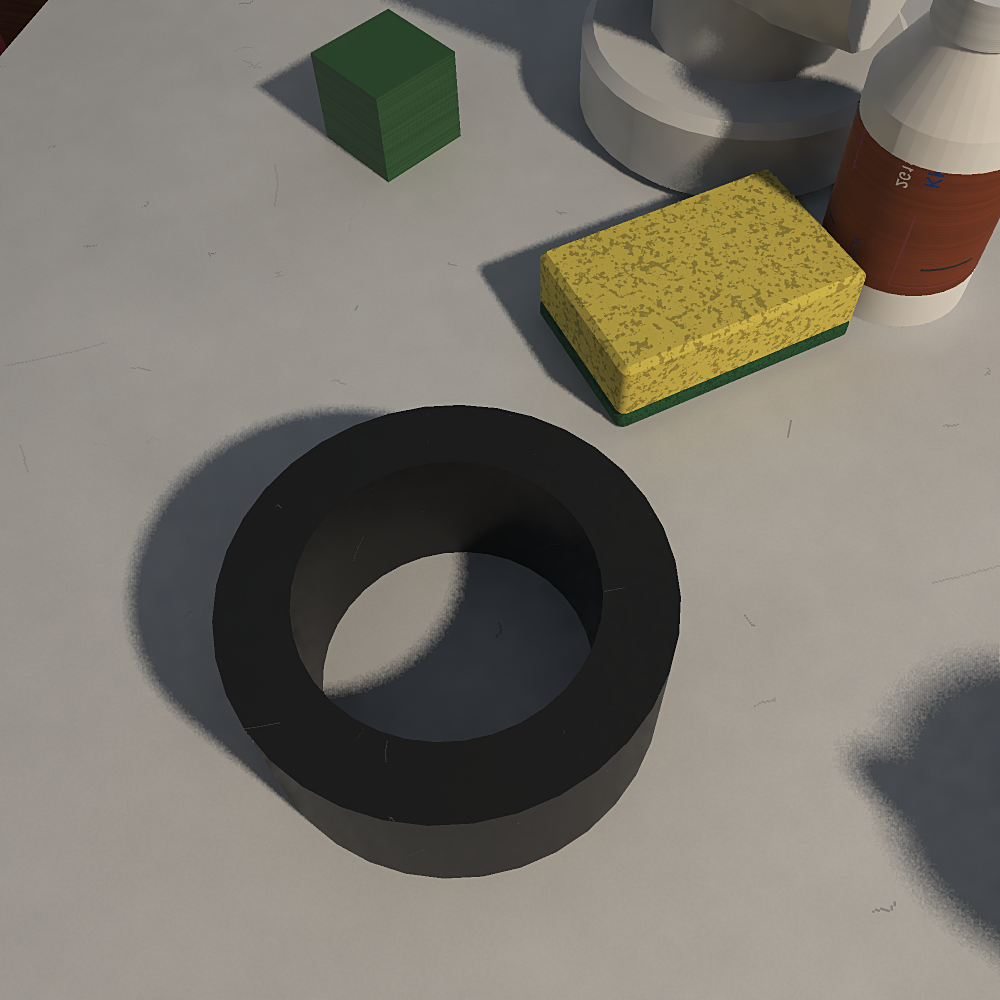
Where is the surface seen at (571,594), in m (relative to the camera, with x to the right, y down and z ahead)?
(0.020, 0.027, 0.305)

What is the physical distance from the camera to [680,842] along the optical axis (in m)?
0.274

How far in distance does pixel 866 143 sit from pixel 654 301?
0.077 metres

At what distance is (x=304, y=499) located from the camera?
276 mm

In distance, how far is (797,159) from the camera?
37.8 centimetres

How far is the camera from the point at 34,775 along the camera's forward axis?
0.288 m

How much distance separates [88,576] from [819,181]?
0.936ft

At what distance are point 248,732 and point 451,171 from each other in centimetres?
24.8

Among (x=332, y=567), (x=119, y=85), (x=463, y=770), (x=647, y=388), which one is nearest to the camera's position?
(x=463, y=770)

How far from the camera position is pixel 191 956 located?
26.3 centimetres

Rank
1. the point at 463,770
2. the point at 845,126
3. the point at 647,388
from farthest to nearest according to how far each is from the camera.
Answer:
the point at 845,126 → the point at 647,388 → the point at 463,770

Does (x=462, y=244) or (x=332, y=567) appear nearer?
(x=332, y=567)

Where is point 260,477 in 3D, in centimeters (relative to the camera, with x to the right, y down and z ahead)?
(-7.5, -0.7, 33.8)

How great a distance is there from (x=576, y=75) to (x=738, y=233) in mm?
134

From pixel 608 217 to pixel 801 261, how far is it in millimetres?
83

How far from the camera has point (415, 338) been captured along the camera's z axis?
0.367 m

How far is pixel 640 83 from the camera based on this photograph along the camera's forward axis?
0.381 m

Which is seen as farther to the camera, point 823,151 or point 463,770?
point 823,151

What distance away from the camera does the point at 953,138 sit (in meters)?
0.300

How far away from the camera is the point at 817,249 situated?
0.344 m

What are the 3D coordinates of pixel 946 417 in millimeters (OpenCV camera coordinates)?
(143, -26, 343)

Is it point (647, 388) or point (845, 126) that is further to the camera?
point (845, 126)

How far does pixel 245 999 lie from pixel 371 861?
0.043 metres
